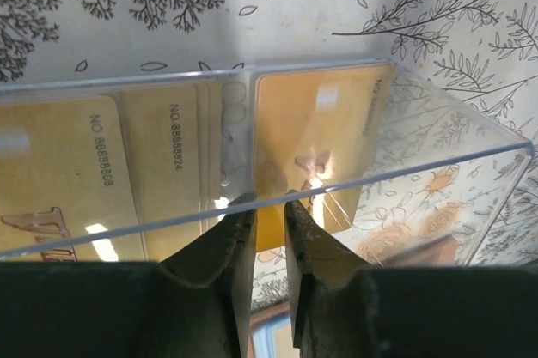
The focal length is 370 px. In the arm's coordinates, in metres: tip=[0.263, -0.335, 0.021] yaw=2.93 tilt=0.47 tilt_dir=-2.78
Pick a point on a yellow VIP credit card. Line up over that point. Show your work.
Yellow VIP credit card: at (19, 182)
Spot straight below the gripper: (266, 197)
Gap right in the image ≈ -0.079 m
Gap up in the image ≈ 0.030 m
Image right, in the arm's axes = (cos(yaw), sin(yaw)) = (cos(2.93), sin(2.93)) = (-0.978, 0.210)
Image up, in the arm's axes = (-sin(yaw), cos(yaw)) = (-0.210, -0.978)
Move = gap right * image right + gap up * image up = -0.079 * (-0.978, 0.210) + 0.030 * (-0.210, -0.978) = (0.071, -0.046) m
Target = tip + move = (0.263, -0.335) + (0.071, -0.046) = (0.334, -0.381) m
Length of the move = sqrt(0.071^2 + (-0.046)^2) = 0.085 m
Lined up before the move (within 0.02 m)? 0.085 >= 0.02, so no
